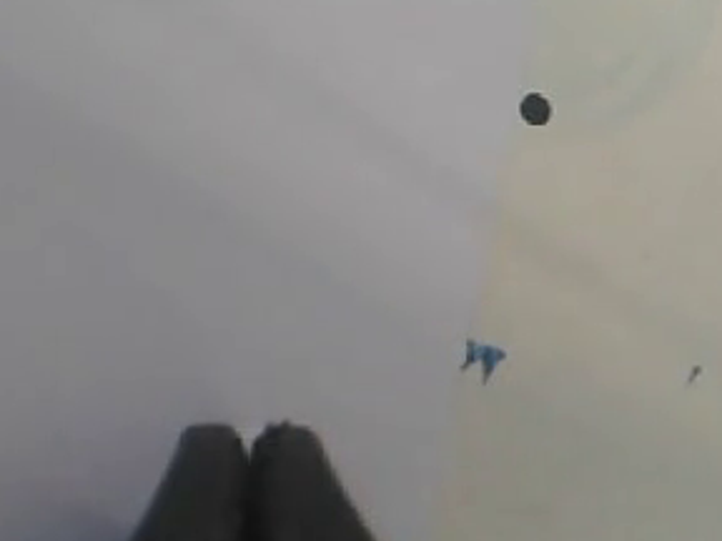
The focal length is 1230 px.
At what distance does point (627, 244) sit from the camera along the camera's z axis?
0.493 feet

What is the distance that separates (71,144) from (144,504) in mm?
38

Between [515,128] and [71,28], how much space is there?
2.11 inches

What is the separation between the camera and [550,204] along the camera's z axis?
0.484ft

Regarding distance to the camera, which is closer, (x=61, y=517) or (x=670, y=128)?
(x=61, y=517)

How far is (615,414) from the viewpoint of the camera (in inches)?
5.68

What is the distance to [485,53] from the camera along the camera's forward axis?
14.9 cm

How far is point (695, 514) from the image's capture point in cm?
14.5

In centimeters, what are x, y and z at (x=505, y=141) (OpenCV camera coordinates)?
(1.7, -1.5, 14.7)

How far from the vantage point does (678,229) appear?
154 millimetres

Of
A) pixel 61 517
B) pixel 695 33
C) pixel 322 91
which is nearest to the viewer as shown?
pixel 61 517

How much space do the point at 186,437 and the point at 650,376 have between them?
0.060 m

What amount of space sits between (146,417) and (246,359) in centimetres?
1.2

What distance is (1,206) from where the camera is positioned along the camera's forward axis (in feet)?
0.403

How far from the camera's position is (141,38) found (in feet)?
0.436

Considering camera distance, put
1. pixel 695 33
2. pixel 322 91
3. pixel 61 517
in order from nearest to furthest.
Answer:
pixel 61 517 → pixel 322 91 → pixel 695 33

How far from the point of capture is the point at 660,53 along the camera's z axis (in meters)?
0.159

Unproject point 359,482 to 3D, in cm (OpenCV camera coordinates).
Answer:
(0.0, 2.2, 13.1)

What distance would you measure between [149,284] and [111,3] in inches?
1.26

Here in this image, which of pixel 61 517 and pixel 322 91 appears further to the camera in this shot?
pixel 322 91

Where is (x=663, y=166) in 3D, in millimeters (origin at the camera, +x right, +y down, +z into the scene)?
(37, -13, 155)

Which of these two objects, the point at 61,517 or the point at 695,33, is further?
the point at 695,33
